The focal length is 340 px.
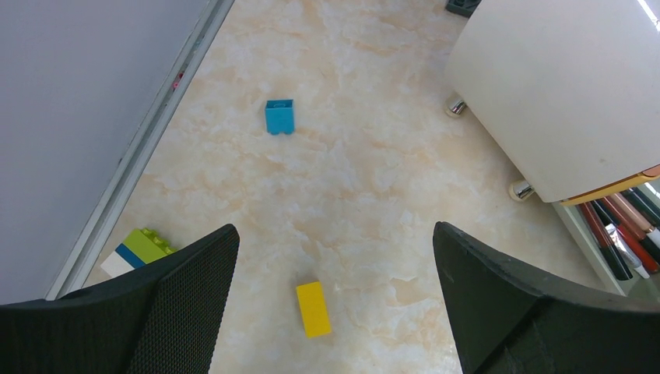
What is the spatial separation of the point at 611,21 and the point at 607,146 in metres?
0.079

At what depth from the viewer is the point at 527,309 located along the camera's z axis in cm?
7.6

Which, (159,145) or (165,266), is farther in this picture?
(159,145)

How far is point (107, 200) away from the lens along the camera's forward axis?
0.413m

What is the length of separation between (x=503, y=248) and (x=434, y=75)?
22.7cm

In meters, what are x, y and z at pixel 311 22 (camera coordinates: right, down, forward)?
(-0.031, -0.216, 0.442)

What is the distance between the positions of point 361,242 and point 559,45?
0.249m

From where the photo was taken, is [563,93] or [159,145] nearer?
[563,93]

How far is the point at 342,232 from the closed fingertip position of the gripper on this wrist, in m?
0.228

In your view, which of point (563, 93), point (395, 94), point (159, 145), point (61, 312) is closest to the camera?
point (61, 312)

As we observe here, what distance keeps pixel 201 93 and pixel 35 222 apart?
21.9 centimetres

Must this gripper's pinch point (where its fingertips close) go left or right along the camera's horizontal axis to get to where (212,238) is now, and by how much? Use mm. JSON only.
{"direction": "left", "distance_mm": 45}

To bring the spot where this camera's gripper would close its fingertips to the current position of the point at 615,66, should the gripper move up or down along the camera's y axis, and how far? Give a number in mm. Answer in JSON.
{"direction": "up", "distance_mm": 95}

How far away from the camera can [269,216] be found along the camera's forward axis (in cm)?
37.5

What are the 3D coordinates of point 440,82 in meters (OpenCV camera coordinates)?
(0.134, -0.133, 0.428)

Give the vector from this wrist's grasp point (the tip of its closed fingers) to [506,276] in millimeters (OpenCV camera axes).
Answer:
(44, 4, -63)

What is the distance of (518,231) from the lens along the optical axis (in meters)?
0.385

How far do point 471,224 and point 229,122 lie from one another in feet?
1.008

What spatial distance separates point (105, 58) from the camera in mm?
354

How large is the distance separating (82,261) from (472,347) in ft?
1.434

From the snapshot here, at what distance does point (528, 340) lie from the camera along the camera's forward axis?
0.076 meters

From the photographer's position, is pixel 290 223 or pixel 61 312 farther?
pixel 290 223

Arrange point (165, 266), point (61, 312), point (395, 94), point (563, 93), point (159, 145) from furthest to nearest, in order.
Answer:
point (395, 94) > point (159, 145) > point (563, 93) > point (165, 266) > point (61, 312)

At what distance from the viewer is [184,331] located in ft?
0.313

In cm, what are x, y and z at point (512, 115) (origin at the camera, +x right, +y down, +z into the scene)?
(15.4, -6.2, 29.1)

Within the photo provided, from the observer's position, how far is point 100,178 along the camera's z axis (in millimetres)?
406

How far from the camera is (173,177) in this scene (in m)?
0.381
